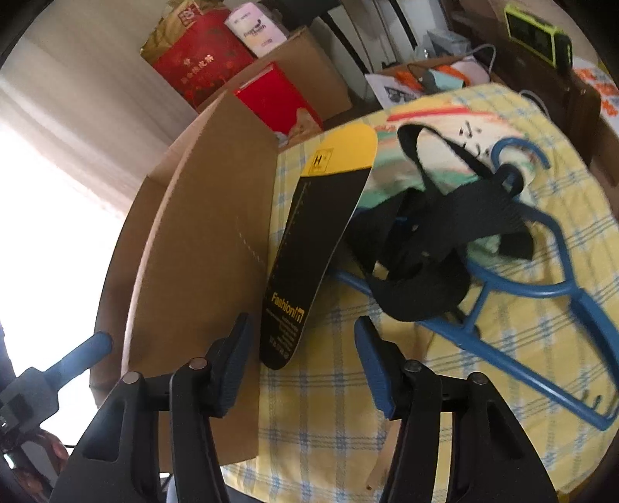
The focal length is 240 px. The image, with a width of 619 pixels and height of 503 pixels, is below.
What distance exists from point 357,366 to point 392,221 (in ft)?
0.325

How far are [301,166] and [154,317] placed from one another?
0.224 metres

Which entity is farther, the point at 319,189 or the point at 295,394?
the point at 319,189

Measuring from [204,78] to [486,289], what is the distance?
709mm

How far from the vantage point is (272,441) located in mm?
150

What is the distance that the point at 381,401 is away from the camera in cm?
6.5

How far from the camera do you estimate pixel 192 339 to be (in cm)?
14.0

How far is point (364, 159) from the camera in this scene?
15.3cm

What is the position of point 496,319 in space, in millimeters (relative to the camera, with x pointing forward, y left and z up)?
(108, -119, -39)

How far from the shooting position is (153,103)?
453 millimetres

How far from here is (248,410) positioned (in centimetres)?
15.8

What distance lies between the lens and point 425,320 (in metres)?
0.112

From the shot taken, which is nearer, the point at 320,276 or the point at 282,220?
the point at 320,276

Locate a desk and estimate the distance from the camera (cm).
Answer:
[332, 418], 13.8 cm

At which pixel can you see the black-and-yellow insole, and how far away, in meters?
(317,248), 0.167 meters

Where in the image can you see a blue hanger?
[541,294]

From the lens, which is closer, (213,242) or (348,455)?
(348,455)

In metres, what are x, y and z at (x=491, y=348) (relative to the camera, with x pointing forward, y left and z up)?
(0.087, -0.097, -0.047)

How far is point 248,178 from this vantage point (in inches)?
9.34

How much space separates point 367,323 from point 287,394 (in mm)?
106
